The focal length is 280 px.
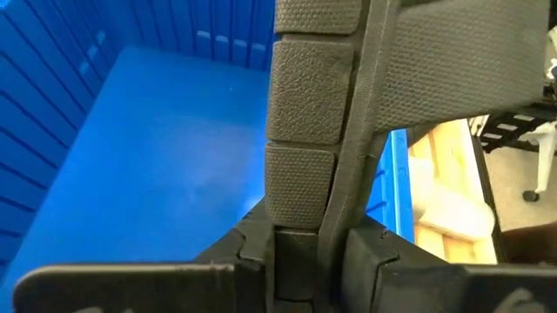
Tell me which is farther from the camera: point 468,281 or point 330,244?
point 330,244

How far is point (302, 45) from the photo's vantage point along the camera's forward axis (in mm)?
64

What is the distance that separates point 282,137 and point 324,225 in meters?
0.027

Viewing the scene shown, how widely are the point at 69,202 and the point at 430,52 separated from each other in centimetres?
46.2

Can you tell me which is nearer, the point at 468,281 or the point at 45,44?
the point at 468,281

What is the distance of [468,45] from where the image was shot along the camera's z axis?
61mm

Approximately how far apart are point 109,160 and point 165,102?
0.130m

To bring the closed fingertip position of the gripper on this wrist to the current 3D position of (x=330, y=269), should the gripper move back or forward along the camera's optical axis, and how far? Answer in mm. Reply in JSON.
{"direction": "back", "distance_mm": 29}

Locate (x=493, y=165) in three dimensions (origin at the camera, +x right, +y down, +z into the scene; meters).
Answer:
(1.207, 0.037, 1.574)

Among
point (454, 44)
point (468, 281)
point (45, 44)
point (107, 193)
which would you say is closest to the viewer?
point (468, 281)

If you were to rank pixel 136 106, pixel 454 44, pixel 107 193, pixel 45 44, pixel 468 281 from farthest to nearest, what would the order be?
pixel 136 106 > pixel 107 193 > pixel 45 44 > pixel 454 44 > pixel 468 281

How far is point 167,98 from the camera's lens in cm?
47.9

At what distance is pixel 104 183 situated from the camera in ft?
1.322

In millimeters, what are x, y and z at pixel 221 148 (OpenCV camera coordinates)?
(-95, -18, 457)

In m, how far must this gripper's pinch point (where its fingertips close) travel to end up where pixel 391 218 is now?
0.165

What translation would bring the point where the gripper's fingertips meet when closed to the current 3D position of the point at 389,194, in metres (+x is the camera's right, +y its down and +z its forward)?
(0.089, 0.013, 0.146)

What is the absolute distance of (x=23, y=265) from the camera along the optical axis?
342mm

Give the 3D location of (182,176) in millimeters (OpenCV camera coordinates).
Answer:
(-148, 27, 427)

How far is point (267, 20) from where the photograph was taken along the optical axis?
1.438ft

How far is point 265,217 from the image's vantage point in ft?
0.266

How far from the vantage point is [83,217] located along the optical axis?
0.379m

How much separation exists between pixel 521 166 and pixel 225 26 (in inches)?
74.27

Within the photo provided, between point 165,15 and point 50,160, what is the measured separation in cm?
27.6

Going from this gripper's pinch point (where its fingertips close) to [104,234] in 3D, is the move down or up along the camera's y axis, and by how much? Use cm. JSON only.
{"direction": "down", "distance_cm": 8.2}

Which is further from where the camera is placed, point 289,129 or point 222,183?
point 222,183

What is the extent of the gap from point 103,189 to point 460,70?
45.1cm

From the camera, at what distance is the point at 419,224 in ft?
1.500
